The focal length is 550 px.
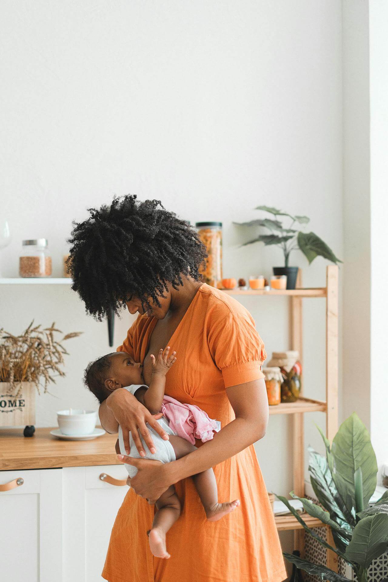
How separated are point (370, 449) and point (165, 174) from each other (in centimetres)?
149

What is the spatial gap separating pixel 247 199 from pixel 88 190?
2.52 feet

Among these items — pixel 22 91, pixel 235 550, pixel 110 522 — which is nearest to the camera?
pixel 235 550

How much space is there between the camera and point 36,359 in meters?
2.24

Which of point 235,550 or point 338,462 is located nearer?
point 235,550

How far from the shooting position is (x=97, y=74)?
8.23 feet

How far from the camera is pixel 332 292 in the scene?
8.02ft

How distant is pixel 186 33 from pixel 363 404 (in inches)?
77.1

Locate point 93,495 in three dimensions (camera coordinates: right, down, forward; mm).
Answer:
(-372, 755, 2018)

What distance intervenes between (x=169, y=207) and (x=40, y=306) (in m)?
0.75

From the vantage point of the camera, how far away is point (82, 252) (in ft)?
4.08

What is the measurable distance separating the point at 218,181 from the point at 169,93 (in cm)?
47

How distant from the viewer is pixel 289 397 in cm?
251

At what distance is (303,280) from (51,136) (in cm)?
139

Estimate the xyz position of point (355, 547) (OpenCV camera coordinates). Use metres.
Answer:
(0.56, 0.89, 1.90)

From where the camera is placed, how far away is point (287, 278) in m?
2.55

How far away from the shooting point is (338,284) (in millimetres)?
2686

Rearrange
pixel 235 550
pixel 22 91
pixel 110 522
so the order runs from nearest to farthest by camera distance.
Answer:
pixel 235 550 < pixel 110 522 < pixel 22 91

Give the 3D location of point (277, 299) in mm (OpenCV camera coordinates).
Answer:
(416, 43, 2725)

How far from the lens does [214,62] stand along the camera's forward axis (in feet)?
8.69

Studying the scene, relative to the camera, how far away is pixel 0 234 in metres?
2.27

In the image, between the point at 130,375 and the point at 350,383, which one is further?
the point at 350,383

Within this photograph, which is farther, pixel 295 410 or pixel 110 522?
pixel 295 410
